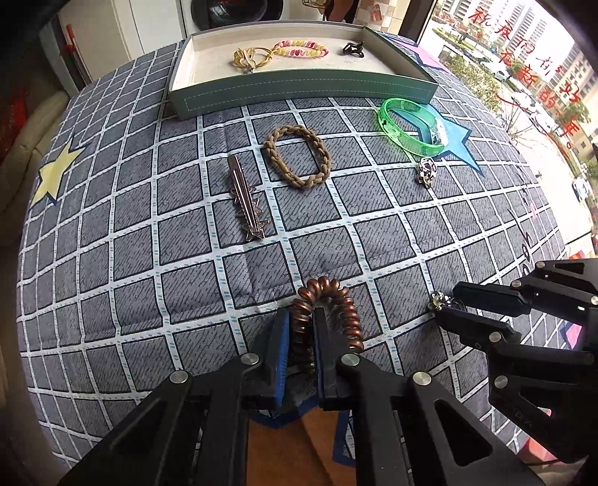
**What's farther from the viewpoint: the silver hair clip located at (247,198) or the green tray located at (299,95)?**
The green tray.

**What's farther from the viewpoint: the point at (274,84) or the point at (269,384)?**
The point at (274,84).

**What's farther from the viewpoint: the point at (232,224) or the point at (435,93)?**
The point at (435,93).

